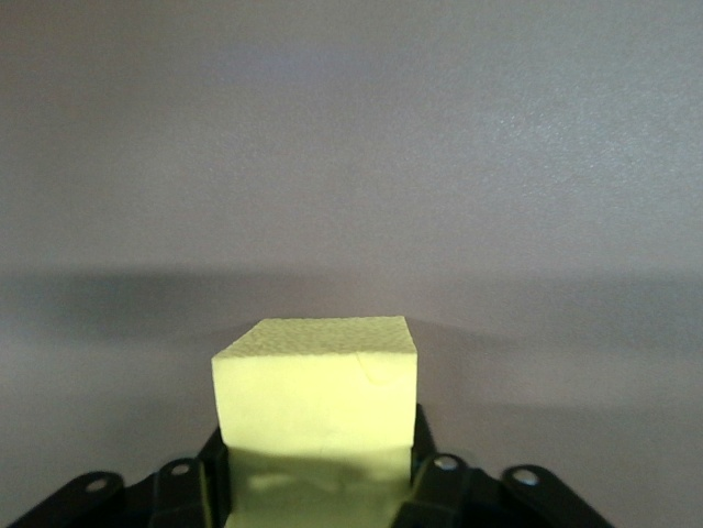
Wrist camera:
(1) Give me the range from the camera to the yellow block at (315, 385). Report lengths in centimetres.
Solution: About 11.8 cm
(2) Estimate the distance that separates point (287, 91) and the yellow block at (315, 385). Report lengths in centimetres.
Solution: About 11.9 cm
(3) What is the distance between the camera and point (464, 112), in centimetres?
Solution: About 17.0 cm
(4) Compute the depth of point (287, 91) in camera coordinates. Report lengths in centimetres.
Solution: About 17.3 cm
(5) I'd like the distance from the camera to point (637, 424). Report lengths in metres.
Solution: About 0.178 m
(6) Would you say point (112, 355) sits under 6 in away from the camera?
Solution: No
